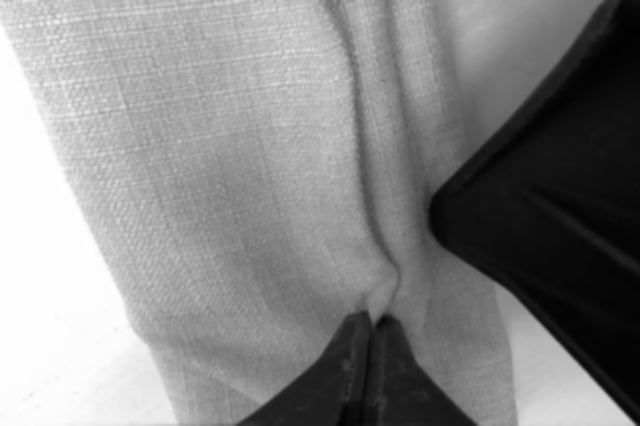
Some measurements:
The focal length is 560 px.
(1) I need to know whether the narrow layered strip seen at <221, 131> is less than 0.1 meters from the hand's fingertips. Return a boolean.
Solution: True
